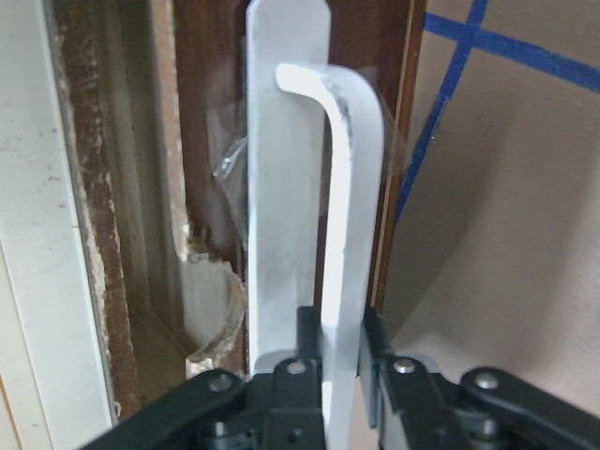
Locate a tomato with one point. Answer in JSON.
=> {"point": null}
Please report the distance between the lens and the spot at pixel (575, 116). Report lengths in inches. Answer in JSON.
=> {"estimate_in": 8.6}
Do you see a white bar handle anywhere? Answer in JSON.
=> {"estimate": true}
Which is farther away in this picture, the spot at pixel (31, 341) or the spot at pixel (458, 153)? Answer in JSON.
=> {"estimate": "spot at pixel (458, 153)"}
